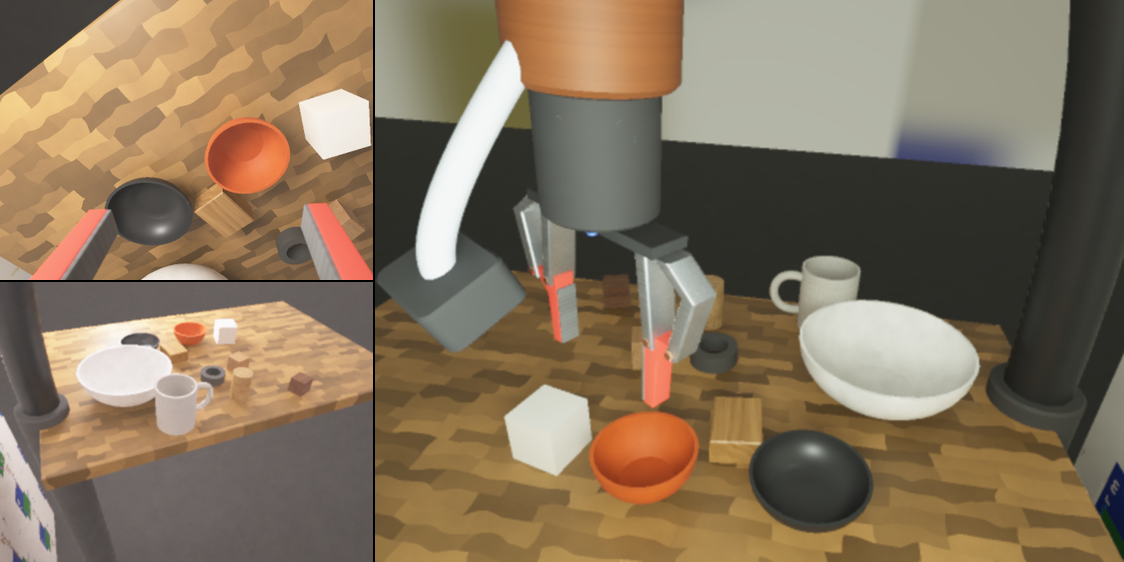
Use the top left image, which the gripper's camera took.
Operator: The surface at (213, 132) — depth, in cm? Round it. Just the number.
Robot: 24
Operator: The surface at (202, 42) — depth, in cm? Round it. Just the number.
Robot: 20
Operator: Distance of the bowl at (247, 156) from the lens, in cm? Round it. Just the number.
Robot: 24
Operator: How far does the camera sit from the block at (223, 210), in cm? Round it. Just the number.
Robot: 25
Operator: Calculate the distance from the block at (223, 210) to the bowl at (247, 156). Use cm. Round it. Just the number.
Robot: 7
